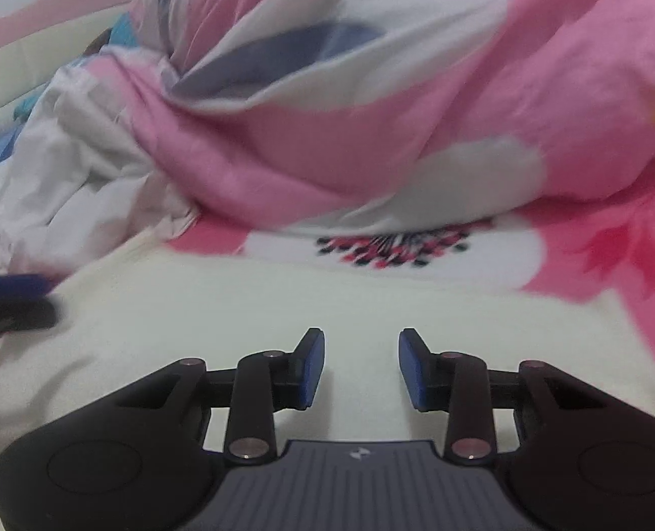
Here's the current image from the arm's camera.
what is distance of point [537, 68] to the camera
Measure in mm. Leave out the unit.

214

i need the depth for point [476, 58]
Measure in mm. Leave out the unit.

210

Let me check the distance from point [103, 19] to point [476, 58]. Measure in mm. Leave out the unit.

1499

In this picture, how far from the camera is point [630, 359] in mm? Leave out the unit.

130

From this vantage point, how far off is point [293, 516] in mm? Leave out the unit.

44

